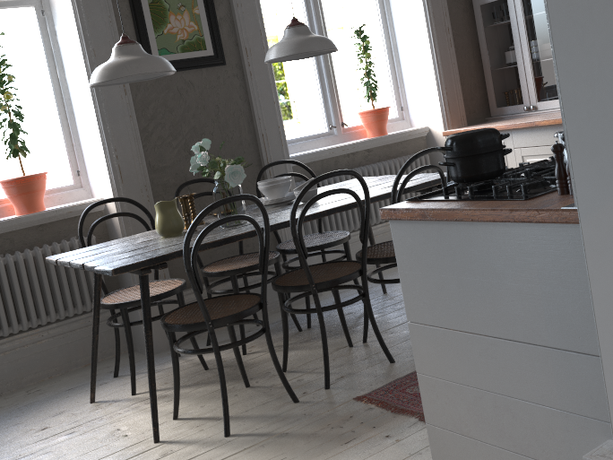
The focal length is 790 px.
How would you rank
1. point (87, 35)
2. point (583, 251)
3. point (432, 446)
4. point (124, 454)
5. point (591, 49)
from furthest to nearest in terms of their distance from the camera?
point (87, 35)
point (124, 454)
point (432, 446)
point (583, 251)
point (591, 49)

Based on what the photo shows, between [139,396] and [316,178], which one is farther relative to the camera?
[139,396]

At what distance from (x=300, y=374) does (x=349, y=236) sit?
107 centimetres

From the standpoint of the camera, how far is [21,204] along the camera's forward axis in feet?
14.4

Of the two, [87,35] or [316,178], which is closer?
[316,178]

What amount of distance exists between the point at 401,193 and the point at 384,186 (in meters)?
0.49

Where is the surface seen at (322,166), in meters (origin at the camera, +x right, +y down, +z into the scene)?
(0.11, -0.44, 5.45)

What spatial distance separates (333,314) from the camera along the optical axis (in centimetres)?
462

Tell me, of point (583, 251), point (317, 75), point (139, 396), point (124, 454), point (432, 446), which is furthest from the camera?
point (317, 75)

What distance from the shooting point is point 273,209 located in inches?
157

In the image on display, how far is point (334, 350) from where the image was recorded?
395cm

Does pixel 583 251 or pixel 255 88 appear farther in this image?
pixel 255 88

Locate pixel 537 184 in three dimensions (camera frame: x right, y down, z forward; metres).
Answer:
(0.64, -0.13, 2.15)

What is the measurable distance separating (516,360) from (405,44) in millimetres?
4192

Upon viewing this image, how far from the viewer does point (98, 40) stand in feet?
14.3

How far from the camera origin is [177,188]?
176 inches

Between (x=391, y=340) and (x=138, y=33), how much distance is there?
87.1 inches

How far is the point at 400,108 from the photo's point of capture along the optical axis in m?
6.03

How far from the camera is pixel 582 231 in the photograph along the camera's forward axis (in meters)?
1.72

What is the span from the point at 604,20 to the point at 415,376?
210 cm

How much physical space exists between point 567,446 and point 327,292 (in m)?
3.24

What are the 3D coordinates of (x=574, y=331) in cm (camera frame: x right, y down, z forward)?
(64, 24, 188)

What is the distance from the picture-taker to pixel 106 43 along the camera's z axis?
4376mm
